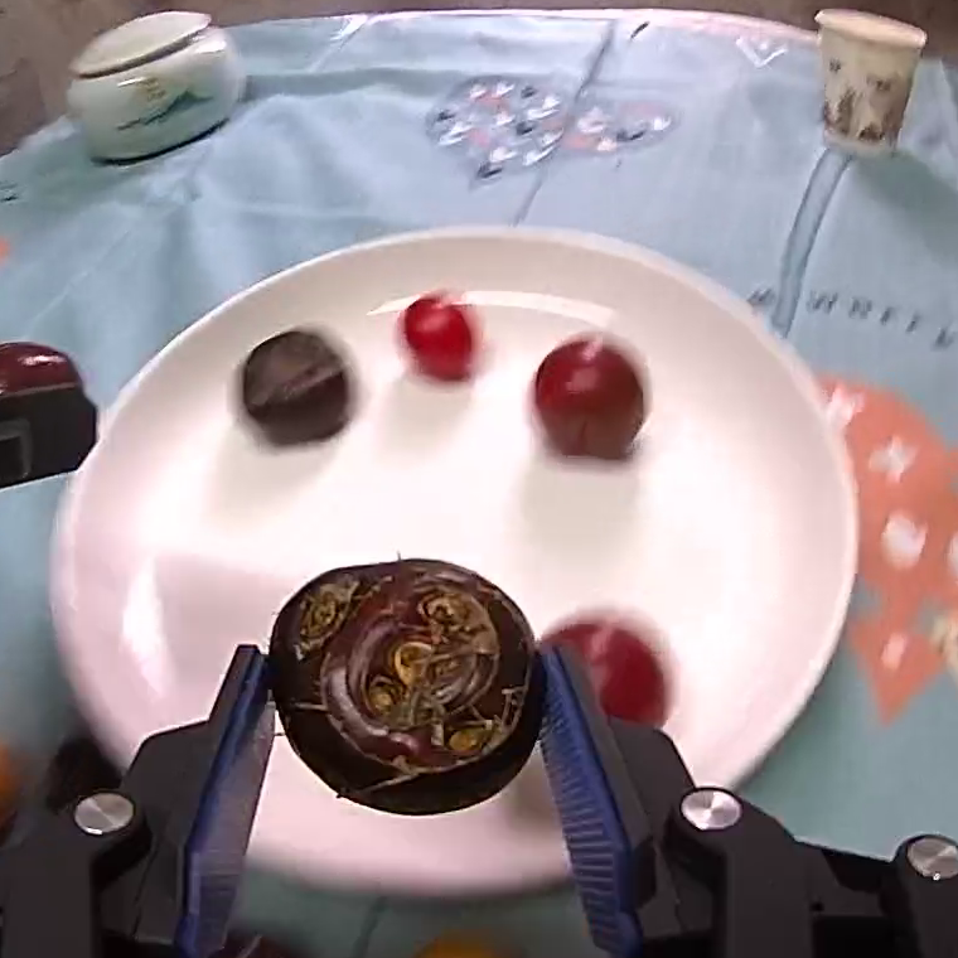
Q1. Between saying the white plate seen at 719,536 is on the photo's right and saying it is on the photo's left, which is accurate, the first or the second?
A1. The first.

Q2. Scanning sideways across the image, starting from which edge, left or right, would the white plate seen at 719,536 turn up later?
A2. Left.

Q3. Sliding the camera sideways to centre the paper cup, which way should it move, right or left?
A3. Right.

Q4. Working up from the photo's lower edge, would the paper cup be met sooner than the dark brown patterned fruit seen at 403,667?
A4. No.

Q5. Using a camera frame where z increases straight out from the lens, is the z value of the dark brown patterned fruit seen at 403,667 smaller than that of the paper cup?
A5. Yes.

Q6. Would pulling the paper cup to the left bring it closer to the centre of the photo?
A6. Yes.

